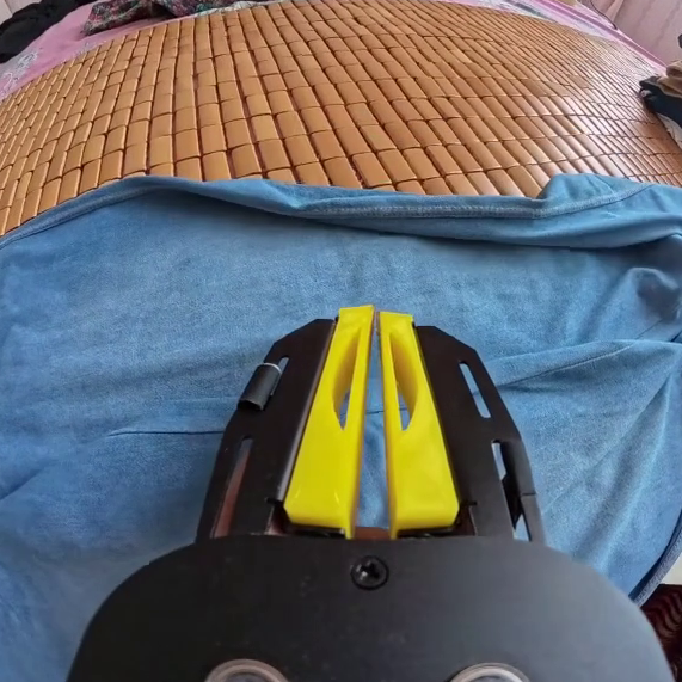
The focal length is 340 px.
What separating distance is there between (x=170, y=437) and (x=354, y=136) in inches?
11.10

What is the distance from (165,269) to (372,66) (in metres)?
0.34

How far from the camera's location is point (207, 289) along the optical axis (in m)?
0.21

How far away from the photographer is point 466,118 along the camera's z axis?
0.30 metres

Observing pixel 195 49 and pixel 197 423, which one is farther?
pixel 195 49

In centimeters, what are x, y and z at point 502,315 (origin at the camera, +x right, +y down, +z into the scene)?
(11.2, -1.6, 21.7)

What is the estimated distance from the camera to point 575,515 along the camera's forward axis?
172mm

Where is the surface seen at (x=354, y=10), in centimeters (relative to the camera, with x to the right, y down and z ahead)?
(0.2, -54.3, 38.7)

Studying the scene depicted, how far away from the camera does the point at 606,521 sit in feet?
0.55

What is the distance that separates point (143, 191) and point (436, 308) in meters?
0.25

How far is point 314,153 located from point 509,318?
210mm

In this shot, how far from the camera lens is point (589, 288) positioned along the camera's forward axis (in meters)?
0.23

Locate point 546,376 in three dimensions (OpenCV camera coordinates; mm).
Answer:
(138, 27, 200)

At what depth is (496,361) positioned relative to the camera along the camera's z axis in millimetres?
200

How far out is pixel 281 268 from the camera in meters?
0.22

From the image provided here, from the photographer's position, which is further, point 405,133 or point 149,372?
point 405,133

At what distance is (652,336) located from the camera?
0.21 metres

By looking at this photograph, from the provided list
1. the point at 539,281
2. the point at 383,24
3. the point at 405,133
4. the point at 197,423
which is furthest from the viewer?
the point at 383,24

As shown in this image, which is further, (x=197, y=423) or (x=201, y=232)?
(x=201, y=232)

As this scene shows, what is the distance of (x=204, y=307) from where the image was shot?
21.0 centimetres

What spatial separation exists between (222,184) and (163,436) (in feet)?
0.58

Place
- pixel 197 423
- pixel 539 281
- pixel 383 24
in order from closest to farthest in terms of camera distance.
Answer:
pixel 197 423 → pixel 539 281 → pixel 383 24
